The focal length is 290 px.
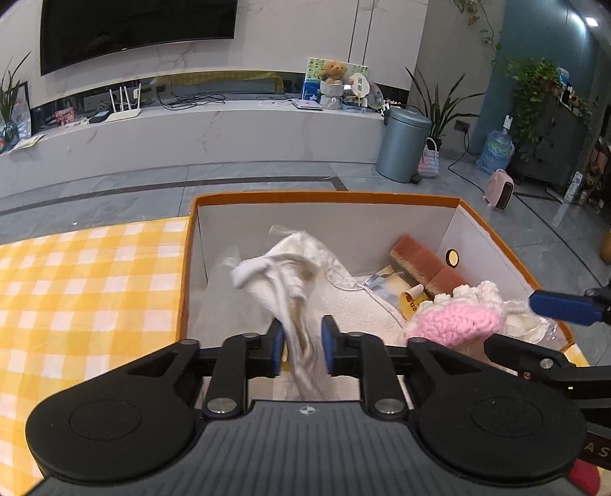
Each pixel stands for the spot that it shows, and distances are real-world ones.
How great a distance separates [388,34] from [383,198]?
178.9cm

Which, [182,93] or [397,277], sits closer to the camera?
[397,277]

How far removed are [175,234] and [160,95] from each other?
58.71 inches

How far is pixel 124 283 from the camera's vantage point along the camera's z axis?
28.7 centimetres

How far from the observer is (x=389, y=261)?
341mm

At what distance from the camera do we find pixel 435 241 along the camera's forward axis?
34.2 centimetres

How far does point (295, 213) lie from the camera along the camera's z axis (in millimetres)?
266

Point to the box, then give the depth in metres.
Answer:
[324, 198], 0.264 metres

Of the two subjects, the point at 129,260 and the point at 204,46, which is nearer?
the point at 129,260

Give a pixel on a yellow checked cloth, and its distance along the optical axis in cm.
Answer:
(87, 289), 26.9 cm

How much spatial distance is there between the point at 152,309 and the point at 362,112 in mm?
1637

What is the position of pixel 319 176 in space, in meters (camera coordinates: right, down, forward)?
(0.067, -0.429, 1.490)

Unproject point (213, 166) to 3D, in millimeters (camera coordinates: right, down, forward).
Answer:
(-511, -488, 1445)

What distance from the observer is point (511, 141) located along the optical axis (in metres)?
1.836

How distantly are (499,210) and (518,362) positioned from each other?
1.887 metres

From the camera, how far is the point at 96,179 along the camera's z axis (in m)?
1.254

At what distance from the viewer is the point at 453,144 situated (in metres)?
2.048

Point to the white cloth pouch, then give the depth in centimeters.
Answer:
(285, 267), 14.5 centimeters

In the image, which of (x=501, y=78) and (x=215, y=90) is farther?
(x=501, y=78)

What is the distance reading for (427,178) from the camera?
169.6 cm
